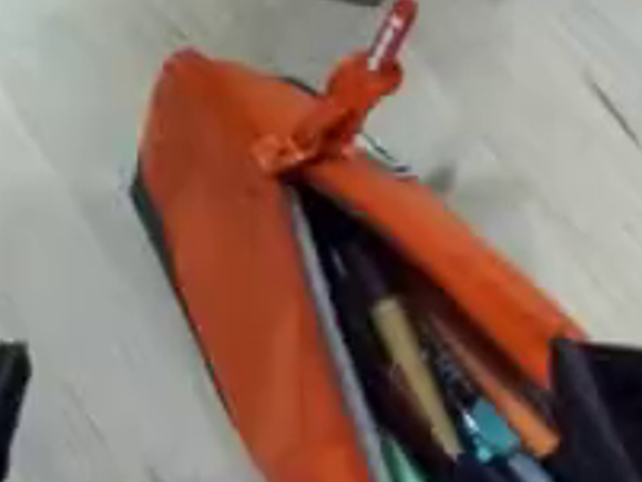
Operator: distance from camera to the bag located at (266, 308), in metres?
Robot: 0.351
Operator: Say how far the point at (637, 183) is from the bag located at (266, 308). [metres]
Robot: 0.152
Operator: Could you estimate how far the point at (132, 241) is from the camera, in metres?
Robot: 0.430
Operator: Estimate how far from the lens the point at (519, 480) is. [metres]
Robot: 0.372
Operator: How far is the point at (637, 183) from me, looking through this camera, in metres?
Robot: 0.421
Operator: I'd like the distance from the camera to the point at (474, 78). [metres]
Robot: 0.436
